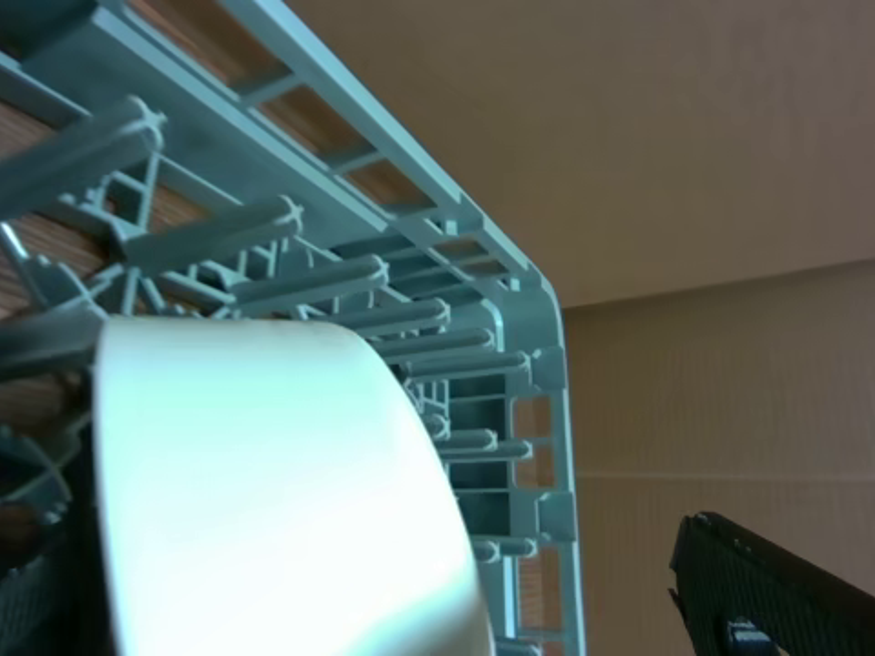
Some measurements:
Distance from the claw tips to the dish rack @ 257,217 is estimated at 11.7 cm.
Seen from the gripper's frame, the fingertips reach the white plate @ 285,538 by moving 1.4 cm to the left, 1.3 cm up and 1.3 cm back.
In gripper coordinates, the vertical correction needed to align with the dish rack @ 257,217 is 2.6 cm up.
